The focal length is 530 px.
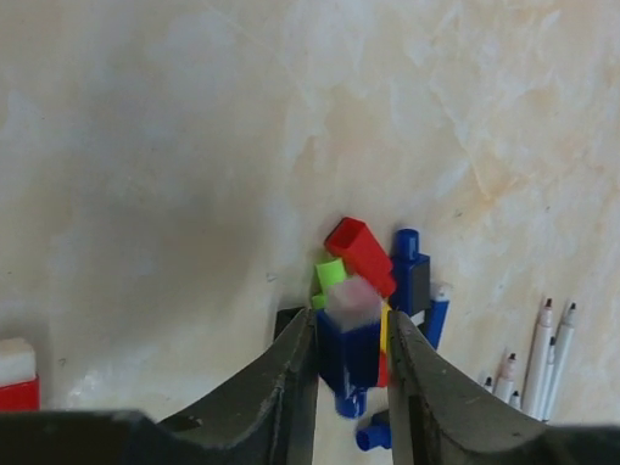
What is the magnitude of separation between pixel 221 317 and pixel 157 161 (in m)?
0.051

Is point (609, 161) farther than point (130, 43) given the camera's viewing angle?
Yes

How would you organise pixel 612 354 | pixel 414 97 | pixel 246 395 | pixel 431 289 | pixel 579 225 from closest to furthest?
pixel 246 395, pixel 414 97, pixel 431 289, pixel 579 225, pixel 612 354

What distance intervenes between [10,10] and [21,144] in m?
0.027

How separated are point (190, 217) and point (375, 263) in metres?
0.069

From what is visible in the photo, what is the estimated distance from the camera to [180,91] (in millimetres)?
138

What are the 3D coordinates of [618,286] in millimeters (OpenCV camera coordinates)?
(247, 43, 400)

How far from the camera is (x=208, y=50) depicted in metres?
0.140

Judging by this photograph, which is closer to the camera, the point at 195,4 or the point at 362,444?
the point at 195,4

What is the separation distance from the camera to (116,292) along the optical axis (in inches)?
5.48

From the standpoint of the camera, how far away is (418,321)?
21.2 centimetres

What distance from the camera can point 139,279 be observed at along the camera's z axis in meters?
0.143

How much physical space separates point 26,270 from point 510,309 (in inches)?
9.51

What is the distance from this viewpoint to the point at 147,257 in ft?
0.468

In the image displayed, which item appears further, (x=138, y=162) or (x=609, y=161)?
(x=609, y=161)

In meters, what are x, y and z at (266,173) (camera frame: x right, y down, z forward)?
(-0.013, -0.018, 0.160)

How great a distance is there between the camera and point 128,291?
141 mm

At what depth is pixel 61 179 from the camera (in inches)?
4.93

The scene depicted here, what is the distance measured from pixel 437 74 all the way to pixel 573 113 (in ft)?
0.406

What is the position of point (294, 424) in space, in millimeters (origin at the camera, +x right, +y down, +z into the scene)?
(-3, 34, 93)

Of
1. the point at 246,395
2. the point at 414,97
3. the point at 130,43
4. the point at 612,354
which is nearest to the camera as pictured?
the point at 246,395

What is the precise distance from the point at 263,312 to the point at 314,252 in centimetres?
2.7

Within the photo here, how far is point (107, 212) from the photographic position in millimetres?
133
